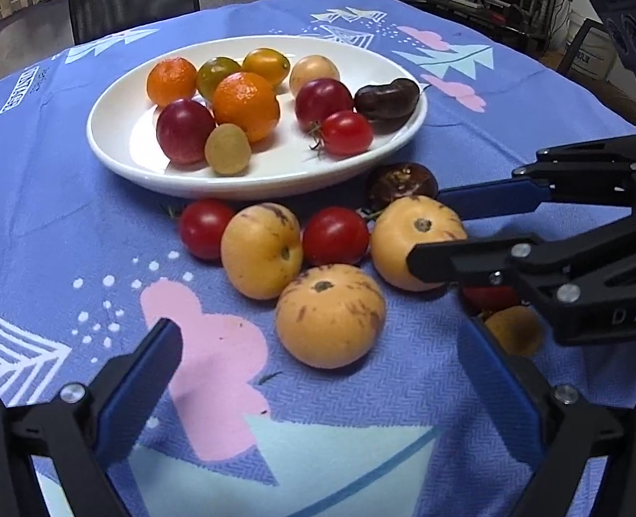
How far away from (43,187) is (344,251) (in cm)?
22.3

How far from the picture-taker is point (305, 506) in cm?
10.0

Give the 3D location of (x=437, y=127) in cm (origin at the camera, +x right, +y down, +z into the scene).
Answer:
(9.8, -10.6, 26.1)

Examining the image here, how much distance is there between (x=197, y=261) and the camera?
0.168m

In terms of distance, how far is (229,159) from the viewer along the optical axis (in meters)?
0.188

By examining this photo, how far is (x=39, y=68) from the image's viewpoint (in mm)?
367

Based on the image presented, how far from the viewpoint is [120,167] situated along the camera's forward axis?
0.159 meters

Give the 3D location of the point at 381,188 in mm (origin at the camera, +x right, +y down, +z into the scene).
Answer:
(35, -38, 185)

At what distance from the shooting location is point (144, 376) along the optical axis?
0.087 metres

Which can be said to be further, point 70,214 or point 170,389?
point 70,214

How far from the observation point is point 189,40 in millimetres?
393

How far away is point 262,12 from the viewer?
0.467m

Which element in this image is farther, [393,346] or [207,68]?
[207,68]

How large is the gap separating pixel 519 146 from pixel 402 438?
0.250 m

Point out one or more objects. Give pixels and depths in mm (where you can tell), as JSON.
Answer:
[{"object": "bench", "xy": [5, 230]}, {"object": "melon", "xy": [414, 242], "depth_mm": 146}]

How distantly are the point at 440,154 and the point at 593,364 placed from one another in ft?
0.574

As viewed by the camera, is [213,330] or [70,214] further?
[70,214]

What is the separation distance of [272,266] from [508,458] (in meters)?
0.127
